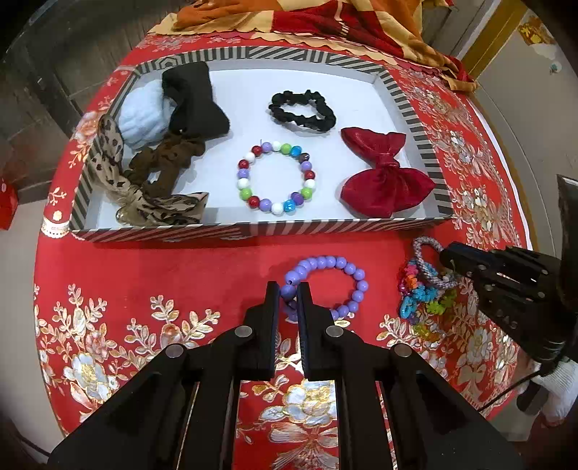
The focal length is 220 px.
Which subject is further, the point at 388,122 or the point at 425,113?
the point at 425,113

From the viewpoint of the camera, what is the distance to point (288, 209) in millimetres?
170

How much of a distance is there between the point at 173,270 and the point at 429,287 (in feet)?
0.707

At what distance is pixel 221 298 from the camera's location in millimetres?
154

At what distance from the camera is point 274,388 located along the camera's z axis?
0.458ft

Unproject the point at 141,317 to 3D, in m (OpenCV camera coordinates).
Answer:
(-0.113, 0.064, 0.140)

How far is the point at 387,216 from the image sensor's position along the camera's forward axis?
16.3 cm

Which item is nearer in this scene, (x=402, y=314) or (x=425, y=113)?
(x=402, y=314)

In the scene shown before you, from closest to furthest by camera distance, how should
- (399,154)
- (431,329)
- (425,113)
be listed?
(431,329) → (399,154) → (425,113)

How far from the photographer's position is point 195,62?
17.4 cm

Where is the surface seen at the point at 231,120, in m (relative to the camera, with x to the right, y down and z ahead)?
(-0.055, -0.115, 0.196)

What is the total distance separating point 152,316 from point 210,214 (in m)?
0.094

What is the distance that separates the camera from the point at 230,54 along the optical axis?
200mm

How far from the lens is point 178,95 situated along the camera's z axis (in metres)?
0.154

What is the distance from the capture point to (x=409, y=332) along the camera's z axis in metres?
0.164

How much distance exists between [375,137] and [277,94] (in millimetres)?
109

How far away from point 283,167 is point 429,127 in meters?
0.246
